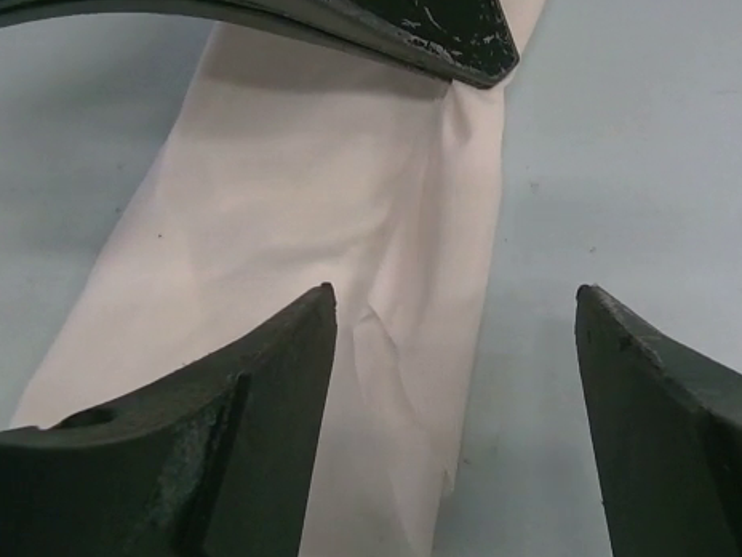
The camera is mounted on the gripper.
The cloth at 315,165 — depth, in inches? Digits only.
7.4
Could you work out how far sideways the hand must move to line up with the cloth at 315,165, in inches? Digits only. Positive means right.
-1.6
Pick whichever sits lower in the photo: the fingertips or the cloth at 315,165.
the fingertips
